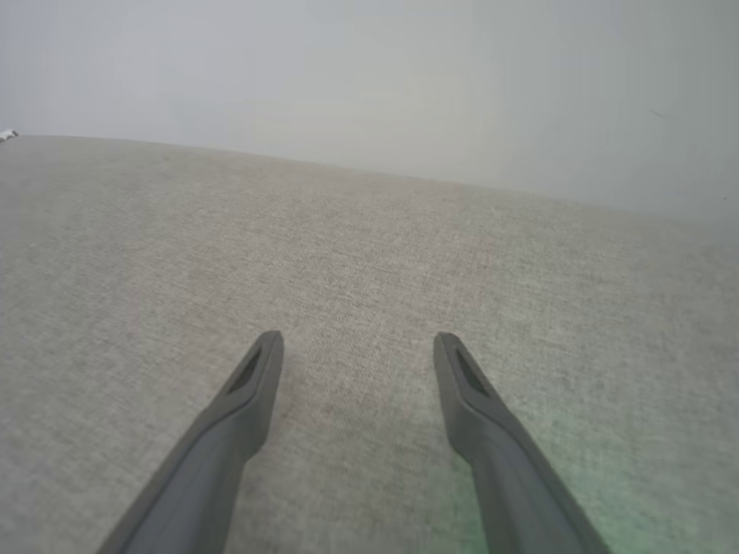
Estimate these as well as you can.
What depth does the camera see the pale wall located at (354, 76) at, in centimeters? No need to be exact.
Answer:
38 cm
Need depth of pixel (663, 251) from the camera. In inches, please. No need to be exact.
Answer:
7 in
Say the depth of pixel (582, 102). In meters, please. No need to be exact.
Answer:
0.33 m
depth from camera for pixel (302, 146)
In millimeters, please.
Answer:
452 mm
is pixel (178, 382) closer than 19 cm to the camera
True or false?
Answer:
True
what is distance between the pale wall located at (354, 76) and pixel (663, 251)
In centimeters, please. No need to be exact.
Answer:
32 cm
